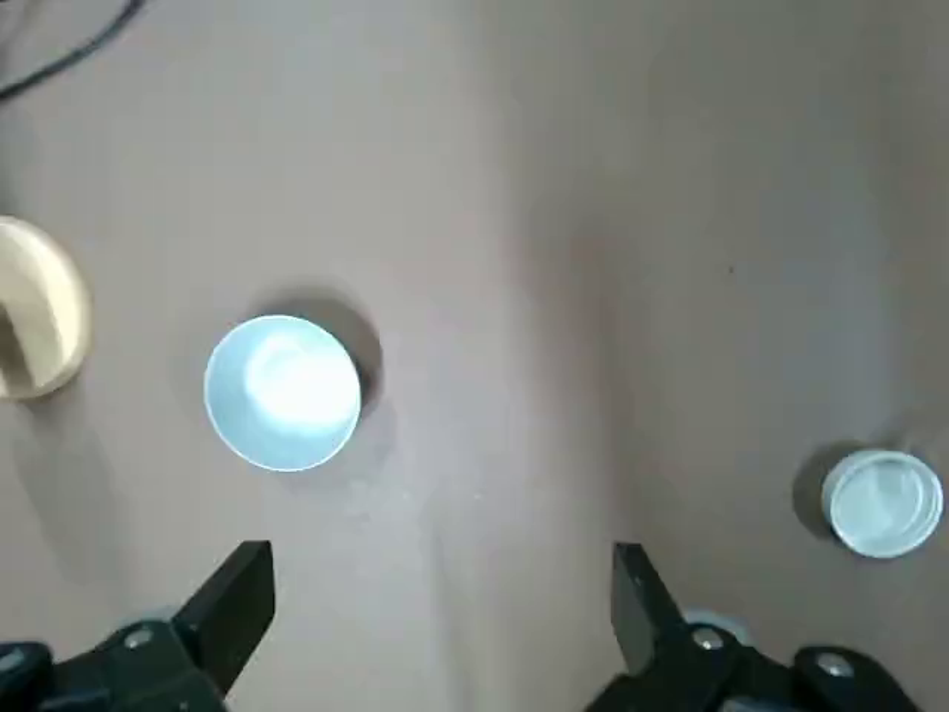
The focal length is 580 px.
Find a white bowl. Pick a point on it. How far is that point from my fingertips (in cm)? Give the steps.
Where the fingertips would meet: pixel (446, 551), depth: about 15.6 cm
White bowl: pixel (280, 392), depth: about 46.9 cm
Forward = object depth - fingertip depth = 46.9 - 15.6 = 31.3 cm
Right of the fingertips: about -15.2 cm
Down from the fingertips: about -2.8 cm
Straight-line distance = sqrt(forward^2 + right^2 + down^2) = sqrt(31.3^2 + (-15.2)^2 + (-2.8)^2) = 34.9 cm
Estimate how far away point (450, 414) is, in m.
0.471
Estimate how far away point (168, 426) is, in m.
0.486
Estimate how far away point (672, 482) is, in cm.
46.9
